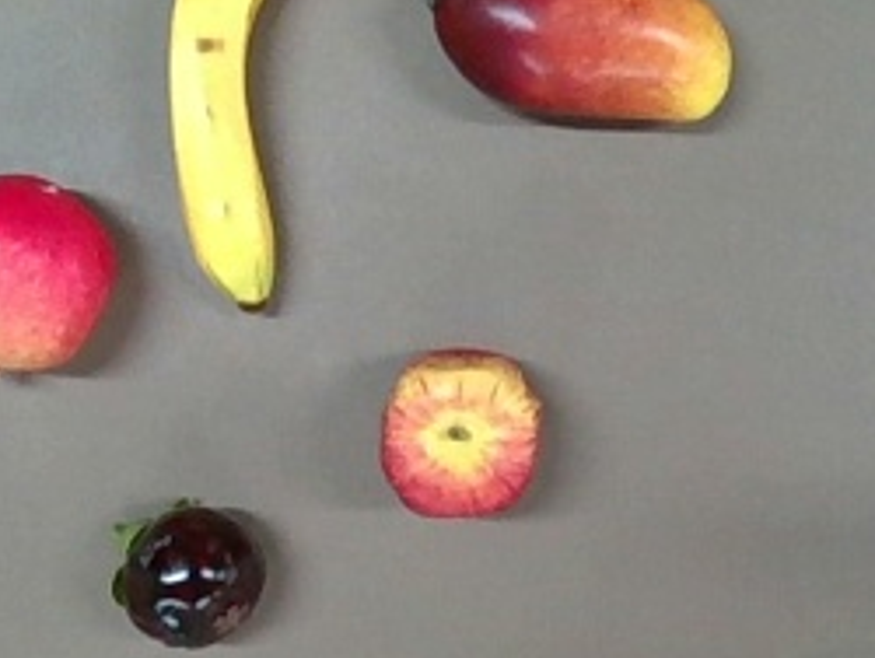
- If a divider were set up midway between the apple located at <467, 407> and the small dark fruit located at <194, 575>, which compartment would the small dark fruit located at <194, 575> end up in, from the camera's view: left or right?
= left
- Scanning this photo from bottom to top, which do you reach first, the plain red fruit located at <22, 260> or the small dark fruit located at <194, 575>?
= the small dark fruit
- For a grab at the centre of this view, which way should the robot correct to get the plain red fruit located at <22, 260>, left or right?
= left
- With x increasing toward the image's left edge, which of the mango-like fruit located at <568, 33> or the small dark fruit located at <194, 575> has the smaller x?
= the mango-like fruit
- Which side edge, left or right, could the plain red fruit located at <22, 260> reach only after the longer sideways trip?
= right
